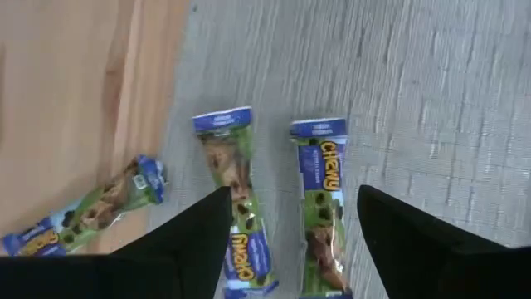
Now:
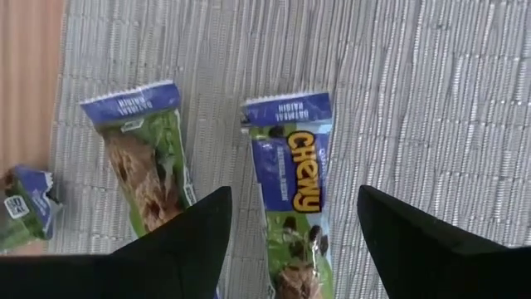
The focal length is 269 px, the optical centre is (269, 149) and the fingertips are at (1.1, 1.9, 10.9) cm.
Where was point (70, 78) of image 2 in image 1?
[177, 100]
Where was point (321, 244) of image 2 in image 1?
[338, 211]
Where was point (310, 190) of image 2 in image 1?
[333, 177]
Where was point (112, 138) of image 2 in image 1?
[208, 140]
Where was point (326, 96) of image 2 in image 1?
[343, 121]
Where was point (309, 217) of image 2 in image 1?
[332, 193]
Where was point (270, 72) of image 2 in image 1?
[308, 104]
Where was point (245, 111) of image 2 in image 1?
[293, 128]
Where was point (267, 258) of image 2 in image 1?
[303, 220]
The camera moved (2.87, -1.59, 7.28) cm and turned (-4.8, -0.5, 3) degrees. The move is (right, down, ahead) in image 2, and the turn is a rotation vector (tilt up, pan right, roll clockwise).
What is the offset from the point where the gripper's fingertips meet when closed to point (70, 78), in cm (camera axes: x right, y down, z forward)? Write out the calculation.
Same point in image 1: (177, 100)
Lens distortion: small
With the camera's turn undone = (177, 100) rotated by (4.8, 0.5, -3) degrees = (175, 81)
Disparity in x = 175 - 70 = 105 px
Pixels from centre = 175 - 269 = -94 px
Depth = (focal length * move right - pixels from centre * move ahead) / disparity = (269 * 2.87 - (-94) * 7.28) / 105 = (772.03 - (-684.32)) / 105 = 1456.35 / 105 = 13.9 cm
Right of the camera ≈ -10.5 cm
Down from the camera ≈ -3.7 cm
Offset = (right, down, depth) - fingertips = (-10.5, -3.7, 13.9) - (1.1, 1.9, 10.9) = (-11.6, -5.6, 3.0) cm
Is that point where the fingertips would close? no
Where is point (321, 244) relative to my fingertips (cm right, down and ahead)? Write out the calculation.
Same point in image 1: (338, 211)
Lens distortion: small
With the camera's turn undone = (338, 211) rotated by (4.8, 0.5, -3) degrees = (342, 184)
Disparity in y = 184 - 244 = -60 px
Pixels from centre = 184 - 149 = 35 px
Depth = (focal length * move down - pixels from centre * move ahead) / disparity = (269 * (-1.59) - 35 * 7.28) / (-60) = (-427.71 - 254.8) / (-60) = -682.51 / (-60) = 11.4 cm
Right of the camera = (x - centre x) * depth / focal length = (321 - 269) * 11.4 / 269 = 2.2 cm
Down from the camera = (y - centre y) * depth / focal length = (244 - 149) * 11.4 / 269 = 4.0 cm
Offset = (right, down, depth) - fingertips = (2.2, 4.0, 11.4) - (1.1, 1.9, 10.9) = (1.1, 2.1, 0.5) cm
Is that point where the fingertips would close? no
